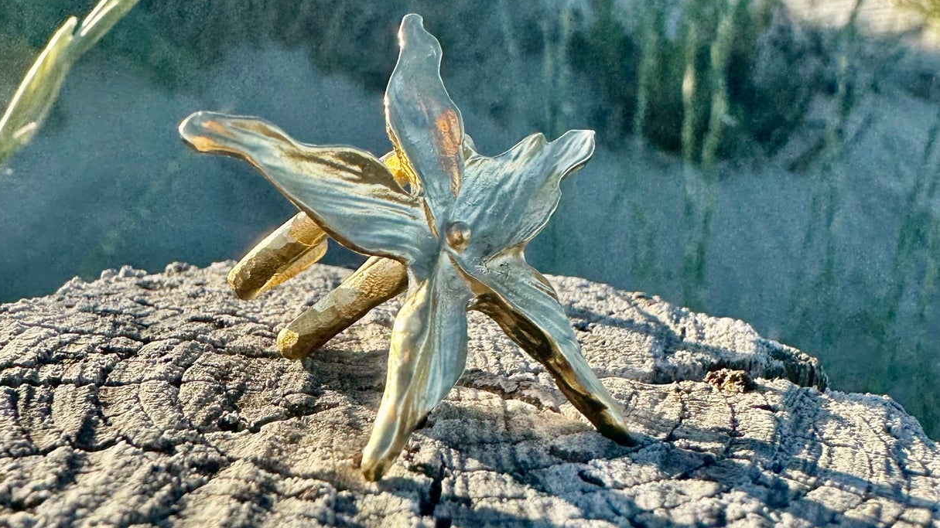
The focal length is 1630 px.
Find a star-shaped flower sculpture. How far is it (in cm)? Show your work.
Location: (417, 242)
Opposite edges: (193, 112), (632, 443)
Size in the image = √((632 − 193)² + (443 − 112)²) = 550 px
Actual size ≈ 4.3 cm
Depth = focal length × actual size ÷ size in the image = 1630 × 4.3 ÷ 550 = 12.7 cm
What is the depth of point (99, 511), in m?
0.106
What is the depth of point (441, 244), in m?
0.126
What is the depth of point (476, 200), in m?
0.130
